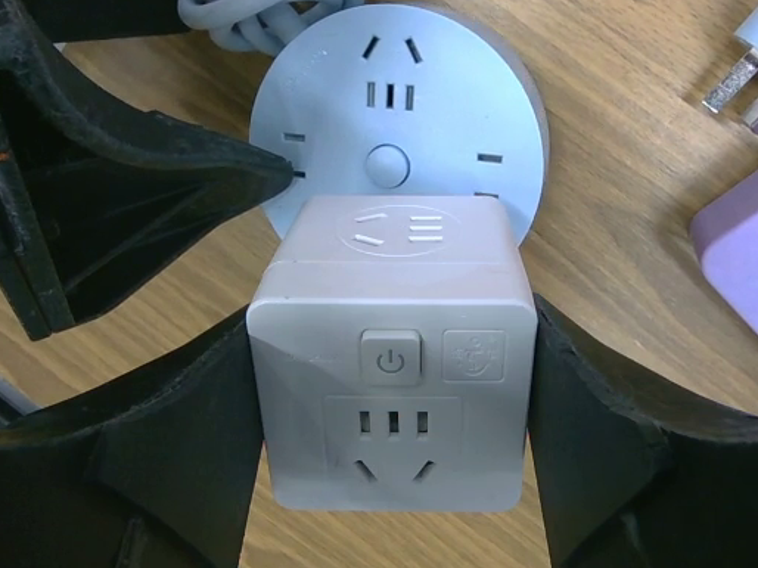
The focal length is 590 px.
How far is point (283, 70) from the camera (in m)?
0.187
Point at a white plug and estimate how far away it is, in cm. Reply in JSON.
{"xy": [391, 320], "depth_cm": 11.6}
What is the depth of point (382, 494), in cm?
13.3
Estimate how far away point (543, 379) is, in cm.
11.8
